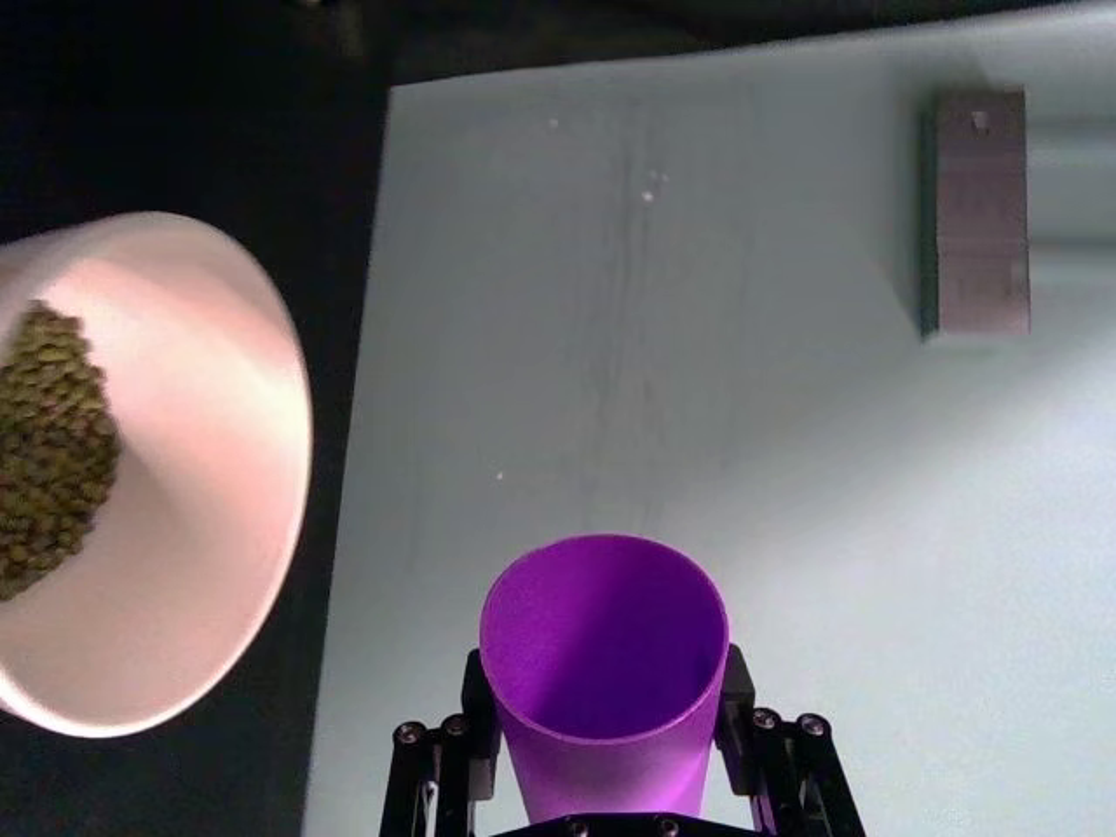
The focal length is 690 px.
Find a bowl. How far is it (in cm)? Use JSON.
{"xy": [210, 473], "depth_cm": 24.2}
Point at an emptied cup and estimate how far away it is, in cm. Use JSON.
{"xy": [602, 672], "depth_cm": 16.7}
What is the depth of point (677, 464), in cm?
72.0
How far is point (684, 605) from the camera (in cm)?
15.6
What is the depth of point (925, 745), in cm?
65.6
